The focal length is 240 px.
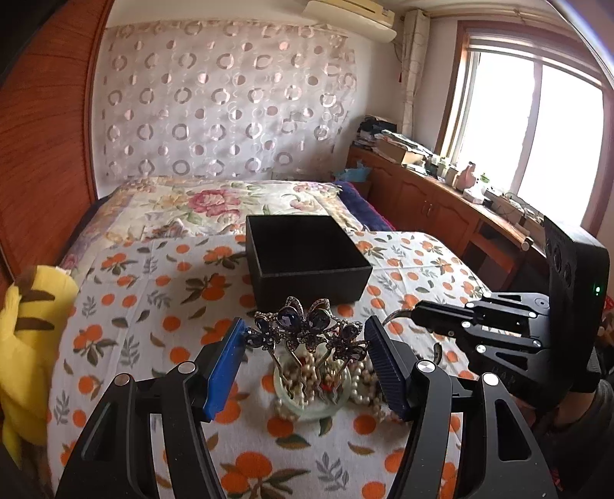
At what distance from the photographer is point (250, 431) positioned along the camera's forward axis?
5.88 inches

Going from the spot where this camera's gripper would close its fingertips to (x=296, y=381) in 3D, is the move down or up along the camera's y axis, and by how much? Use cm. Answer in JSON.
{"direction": "down", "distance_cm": 7.1}

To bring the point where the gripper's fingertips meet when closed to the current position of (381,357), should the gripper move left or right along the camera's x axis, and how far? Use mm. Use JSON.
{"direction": "right", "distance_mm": 32}

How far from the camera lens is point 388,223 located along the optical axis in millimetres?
1192

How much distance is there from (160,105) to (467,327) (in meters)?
2.186

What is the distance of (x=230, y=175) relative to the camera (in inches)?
76.71

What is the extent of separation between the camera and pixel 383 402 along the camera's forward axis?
184 millimetres

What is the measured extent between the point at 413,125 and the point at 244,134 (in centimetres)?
156.8

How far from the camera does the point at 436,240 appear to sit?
0.492 meters

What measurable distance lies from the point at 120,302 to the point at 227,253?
0.168 meters

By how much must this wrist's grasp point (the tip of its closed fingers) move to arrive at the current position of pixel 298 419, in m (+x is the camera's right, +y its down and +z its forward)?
(-0.007, 0.097, 0.035)

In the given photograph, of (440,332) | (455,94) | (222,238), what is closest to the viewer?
(440,332)

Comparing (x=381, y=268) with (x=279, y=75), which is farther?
(x=279, y=75)

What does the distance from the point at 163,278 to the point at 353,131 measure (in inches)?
90.61

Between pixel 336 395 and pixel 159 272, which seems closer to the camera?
pixel 336 395

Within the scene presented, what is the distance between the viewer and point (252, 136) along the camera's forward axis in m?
1.798

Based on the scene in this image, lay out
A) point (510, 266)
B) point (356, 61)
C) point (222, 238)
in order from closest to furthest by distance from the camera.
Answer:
point (222, 238), point (510, 266), point (356, 61)

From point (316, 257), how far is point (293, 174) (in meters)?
1.968

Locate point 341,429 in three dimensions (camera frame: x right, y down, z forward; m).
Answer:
(0.030, 0.142, 0.161)

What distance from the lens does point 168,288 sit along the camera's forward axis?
25.2 cm

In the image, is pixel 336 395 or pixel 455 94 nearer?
pixel 336 395

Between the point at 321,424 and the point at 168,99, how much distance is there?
7.085 feet

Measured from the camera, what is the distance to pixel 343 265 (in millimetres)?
315

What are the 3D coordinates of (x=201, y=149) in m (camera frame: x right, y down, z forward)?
(-0.892, -0.950, 1.705)

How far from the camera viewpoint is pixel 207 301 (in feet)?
0.824

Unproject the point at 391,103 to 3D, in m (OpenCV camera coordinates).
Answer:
(0.864, -1.608, 1.909)

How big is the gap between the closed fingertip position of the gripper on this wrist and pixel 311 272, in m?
0.105
